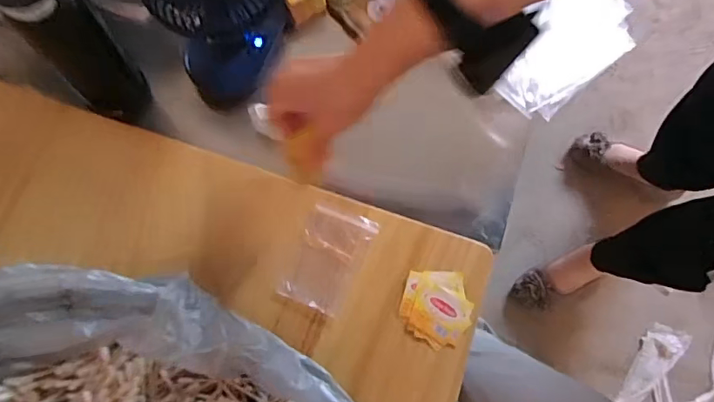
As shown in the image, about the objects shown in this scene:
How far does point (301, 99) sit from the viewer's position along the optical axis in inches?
15.39

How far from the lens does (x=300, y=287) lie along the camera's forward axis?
0.467 m

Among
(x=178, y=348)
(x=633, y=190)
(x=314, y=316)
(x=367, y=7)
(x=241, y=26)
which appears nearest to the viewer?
(x=178, y=348)

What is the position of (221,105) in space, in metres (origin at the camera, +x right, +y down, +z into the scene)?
(-0.160, -0.113, 0.585)

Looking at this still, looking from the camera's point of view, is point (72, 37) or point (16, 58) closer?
point (72, 37)

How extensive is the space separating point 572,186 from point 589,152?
0.244ft

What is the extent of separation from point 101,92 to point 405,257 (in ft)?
1.179

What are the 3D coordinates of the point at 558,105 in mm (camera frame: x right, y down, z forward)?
(230, -109, 565)

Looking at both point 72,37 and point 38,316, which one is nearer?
point 38,316

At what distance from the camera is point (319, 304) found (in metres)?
0.458

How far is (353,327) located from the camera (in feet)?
1.491

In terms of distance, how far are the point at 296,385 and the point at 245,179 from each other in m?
0.207

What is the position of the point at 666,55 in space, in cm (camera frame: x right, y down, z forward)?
(70.1, -33.0, 112.0)

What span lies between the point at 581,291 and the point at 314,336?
0.674 metres

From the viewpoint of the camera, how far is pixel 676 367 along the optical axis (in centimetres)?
91.1

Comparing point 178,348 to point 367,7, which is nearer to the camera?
point 178,348

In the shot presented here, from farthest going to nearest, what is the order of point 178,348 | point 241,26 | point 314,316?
point 241,26 > point 314,316 > point 178,348

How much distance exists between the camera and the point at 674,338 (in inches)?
36.31

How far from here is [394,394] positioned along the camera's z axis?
44.8 cm

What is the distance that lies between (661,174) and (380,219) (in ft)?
2.216

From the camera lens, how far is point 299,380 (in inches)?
15.27

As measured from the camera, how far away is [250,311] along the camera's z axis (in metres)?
0.462

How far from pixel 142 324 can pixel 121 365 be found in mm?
39
